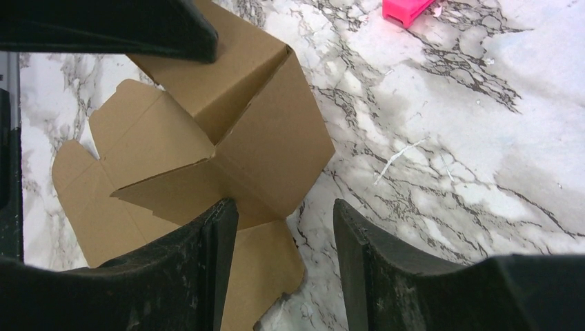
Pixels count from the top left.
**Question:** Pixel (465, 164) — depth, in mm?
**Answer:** Its depth is about 166 millimetres.

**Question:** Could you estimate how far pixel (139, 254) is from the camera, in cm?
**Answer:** Approximately 8.1 centimetres.

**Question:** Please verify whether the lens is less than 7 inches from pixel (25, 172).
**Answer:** no

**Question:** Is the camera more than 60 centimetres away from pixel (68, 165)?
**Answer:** no

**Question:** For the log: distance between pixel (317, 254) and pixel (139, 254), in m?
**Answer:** About 0.115 metres.

